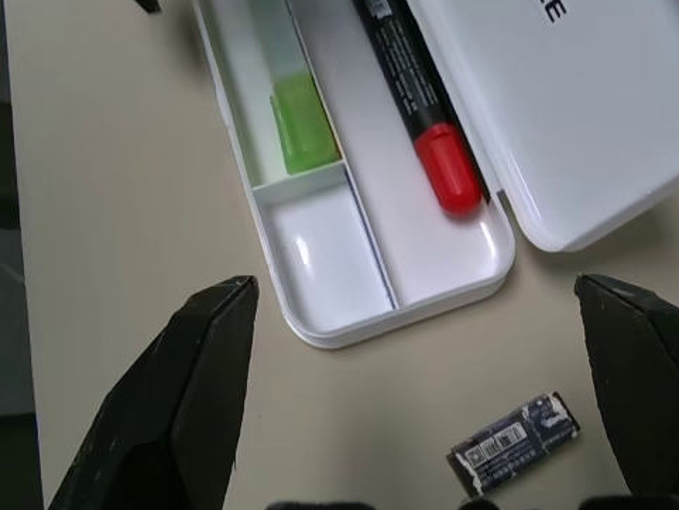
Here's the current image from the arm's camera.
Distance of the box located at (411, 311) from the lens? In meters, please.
Approximately 0.194 m
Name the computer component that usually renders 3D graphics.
The graphics card (GPU)
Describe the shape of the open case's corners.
The corners of the case are rounded.
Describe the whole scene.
An open white case lies on a beige surface, holding a black marker with a red cap and a small green object. A small, dark rectangular item with a barcode label lies outside the case. Black gripper fingers reach in from the left and right edges.
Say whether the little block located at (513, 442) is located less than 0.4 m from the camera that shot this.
Yes
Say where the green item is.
In a compartment of the white case
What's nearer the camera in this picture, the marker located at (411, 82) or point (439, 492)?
Point (439, 492)
